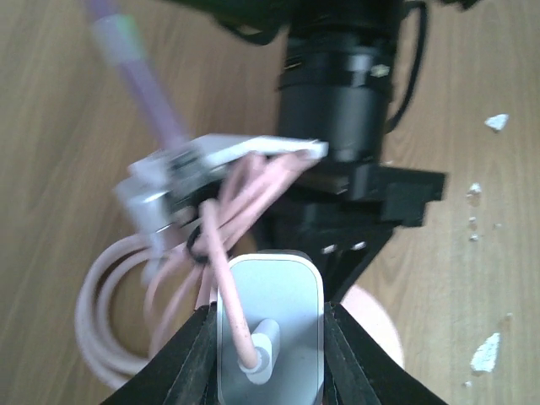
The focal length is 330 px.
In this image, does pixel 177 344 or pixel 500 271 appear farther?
pixel 500 271

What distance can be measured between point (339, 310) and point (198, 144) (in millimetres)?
78

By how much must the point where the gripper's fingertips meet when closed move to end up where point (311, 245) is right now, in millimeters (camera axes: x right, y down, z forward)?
(18, -17, 50)

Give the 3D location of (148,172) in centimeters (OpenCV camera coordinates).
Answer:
(-4.3, -1.2, 11.8)

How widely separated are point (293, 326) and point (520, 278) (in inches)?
8.92

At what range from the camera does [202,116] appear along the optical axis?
26.9 centimetres

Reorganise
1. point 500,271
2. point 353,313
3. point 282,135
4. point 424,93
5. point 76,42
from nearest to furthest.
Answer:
point 282,135, point 353,313, point 500,271, point 424,93, point 76,42

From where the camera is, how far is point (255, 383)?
75 millimetres

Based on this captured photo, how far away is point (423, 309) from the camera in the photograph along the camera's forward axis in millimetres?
226

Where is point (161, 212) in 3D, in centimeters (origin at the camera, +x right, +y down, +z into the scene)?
(-3.7, 0.2, 11.3)

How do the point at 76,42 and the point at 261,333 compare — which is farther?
the point at 76,42

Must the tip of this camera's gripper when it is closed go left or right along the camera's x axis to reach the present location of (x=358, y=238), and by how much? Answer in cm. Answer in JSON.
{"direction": "right", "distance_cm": 4.3}

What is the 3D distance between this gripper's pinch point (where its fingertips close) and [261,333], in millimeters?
20

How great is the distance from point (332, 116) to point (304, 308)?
0.091 metres

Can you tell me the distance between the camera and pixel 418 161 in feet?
0.835

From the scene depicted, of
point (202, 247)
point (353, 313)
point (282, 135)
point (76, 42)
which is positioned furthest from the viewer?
point (76, 42)

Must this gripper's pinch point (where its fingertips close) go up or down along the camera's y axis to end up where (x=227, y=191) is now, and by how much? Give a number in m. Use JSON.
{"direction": "up", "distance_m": 0.039}

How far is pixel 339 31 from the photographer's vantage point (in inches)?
5.50

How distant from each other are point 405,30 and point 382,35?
0.180m

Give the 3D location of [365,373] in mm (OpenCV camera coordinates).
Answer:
(18, 31, 61)

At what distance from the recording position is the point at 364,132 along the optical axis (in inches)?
5.79

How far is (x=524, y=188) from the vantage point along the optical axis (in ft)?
0.811

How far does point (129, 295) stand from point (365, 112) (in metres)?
0.197

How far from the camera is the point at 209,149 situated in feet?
0.397

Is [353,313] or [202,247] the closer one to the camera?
[202,247]

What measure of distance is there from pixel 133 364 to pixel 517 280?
26.9 centimetres

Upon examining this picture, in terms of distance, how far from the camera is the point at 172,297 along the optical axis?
0.233 metres
